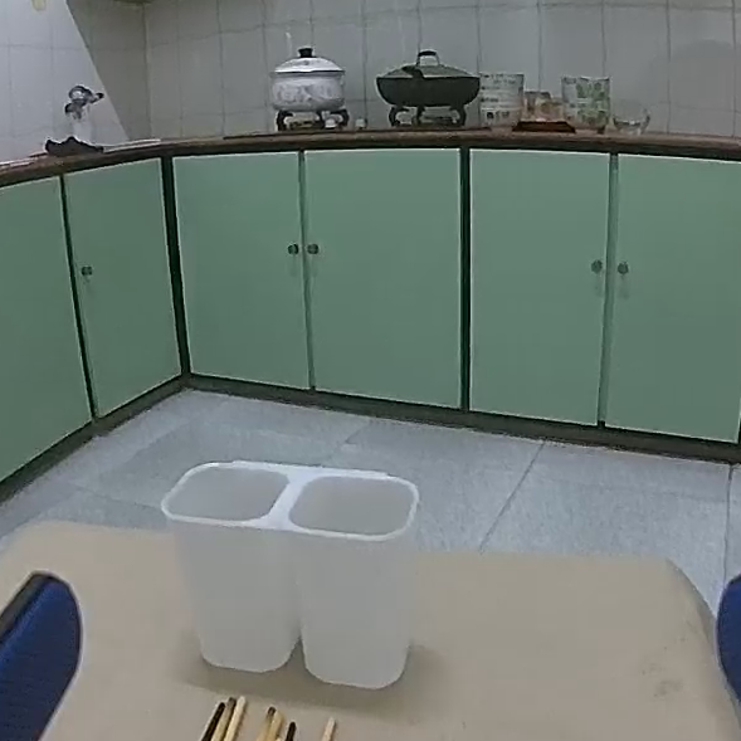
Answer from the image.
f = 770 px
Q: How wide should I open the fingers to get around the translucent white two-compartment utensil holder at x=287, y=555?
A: Around 14.3 centimeters across.
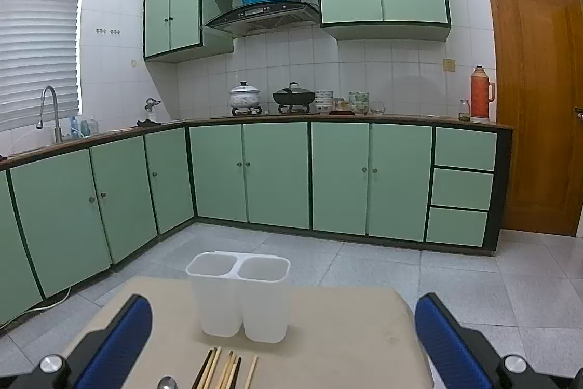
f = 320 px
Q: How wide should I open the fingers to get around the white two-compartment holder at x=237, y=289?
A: Around 14.3 centimeters across.
